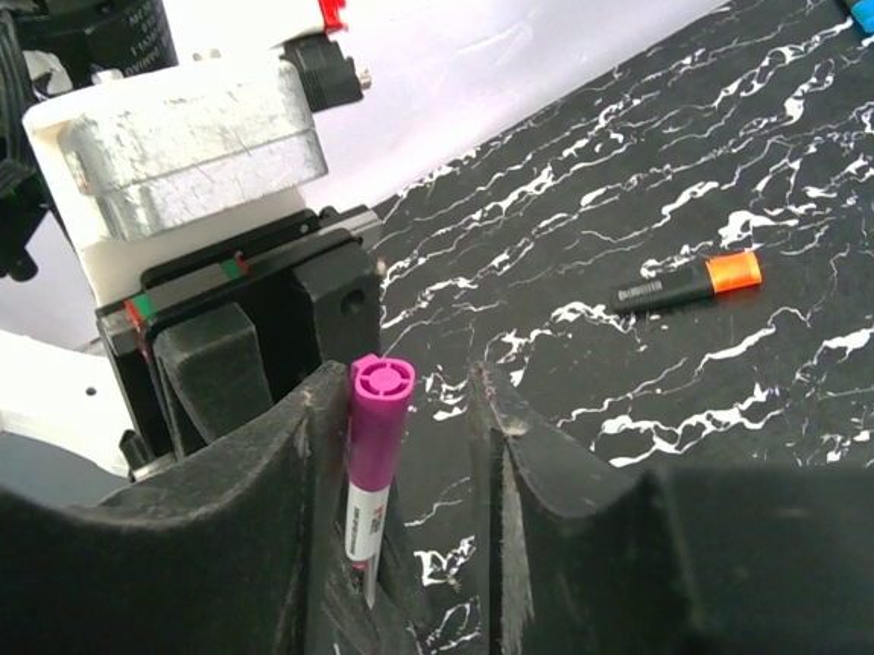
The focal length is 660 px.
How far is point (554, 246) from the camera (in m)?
0.57
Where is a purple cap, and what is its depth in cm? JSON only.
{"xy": [382, 374], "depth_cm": 13.1}
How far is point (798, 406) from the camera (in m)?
0.42
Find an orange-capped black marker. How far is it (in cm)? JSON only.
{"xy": [725, 274], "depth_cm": 47.9}
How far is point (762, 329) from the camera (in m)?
0.46
